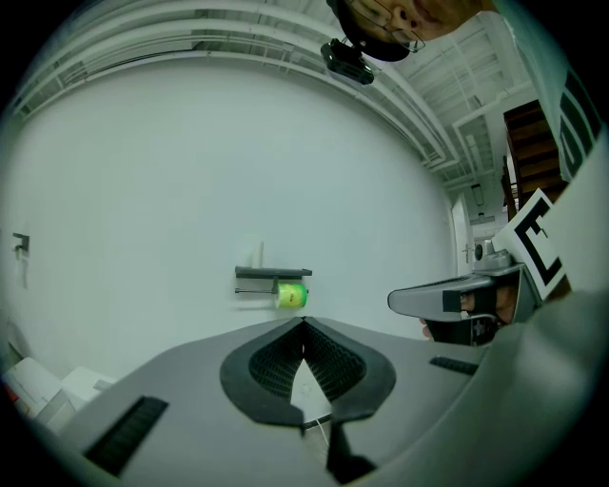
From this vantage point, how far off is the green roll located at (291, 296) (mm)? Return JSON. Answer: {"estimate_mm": 494}
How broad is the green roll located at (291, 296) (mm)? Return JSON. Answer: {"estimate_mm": 113}
